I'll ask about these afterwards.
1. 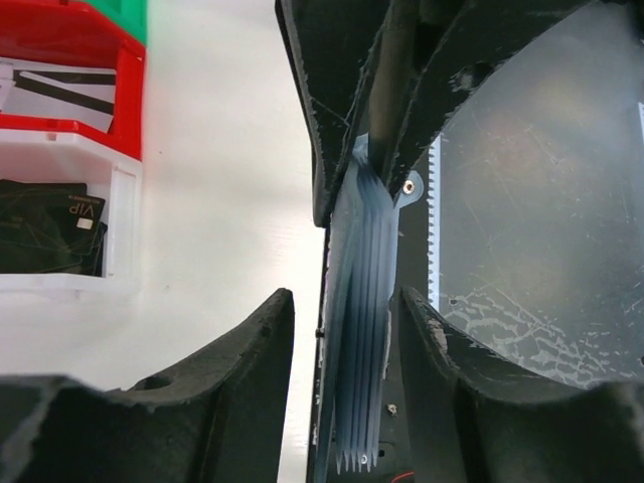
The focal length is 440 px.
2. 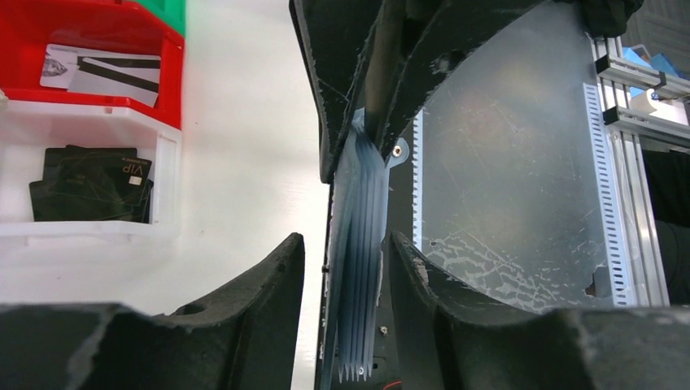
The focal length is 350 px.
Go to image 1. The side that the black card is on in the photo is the left.
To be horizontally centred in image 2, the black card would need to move right.
